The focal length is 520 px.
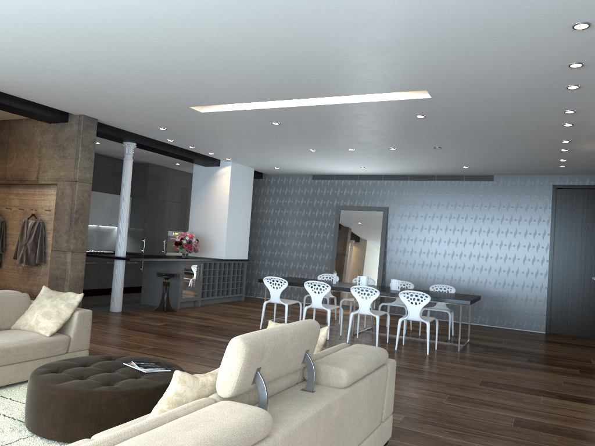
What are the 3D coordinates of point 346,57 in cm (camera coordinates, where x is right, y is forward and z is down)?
(43, 448, -144)

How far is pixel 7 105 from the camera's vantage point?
6734mm

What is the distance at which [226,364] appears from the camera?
2138mm

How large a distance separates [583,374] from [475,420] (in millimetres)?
2855

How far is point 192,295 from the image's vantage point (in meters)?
9.95

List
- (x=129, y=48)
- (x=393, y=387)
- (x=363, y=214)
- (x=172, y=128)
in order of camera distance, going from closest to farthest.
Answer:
(x=393, y=387) < (x=129, y=48) < (x=172, y=128) < (x=363, y=214)

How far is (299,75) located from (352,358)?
3.04m

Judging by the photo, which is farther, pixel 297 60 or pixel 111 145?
pixel 111 145

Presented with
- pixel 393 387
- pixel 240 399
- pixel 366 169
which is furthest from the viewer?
pixel 366 169

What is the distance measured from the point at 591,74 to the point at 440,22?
1.73 metres

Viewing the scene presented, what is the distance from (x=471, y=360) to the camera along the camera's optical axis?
669cm

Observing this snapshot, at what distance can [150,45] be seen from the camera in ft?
14.8

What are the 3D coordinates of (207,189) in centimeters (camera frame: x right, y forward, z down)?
(-195, 1110, -72)

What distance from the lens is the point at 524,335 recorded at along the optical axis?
916 centimetres

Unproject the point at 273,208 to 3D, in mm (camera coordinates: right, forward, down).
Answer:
(-582, 12435, -344)

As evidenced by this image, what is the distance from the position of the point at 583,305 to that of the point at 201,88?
7988mm

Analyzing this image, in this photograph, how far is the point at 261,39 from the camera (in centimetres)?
421

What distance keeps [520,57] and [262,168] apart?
7.74 metres

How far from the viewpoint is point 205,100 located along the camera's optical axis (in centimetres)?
618

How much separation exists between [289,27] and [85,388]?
292 centimetres

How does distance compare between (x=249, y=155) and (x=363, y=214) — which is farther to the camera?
(x=363, y=214)

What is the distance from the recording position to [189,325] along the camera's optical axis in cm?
786

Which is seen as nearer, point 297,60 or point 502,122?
point 297,60
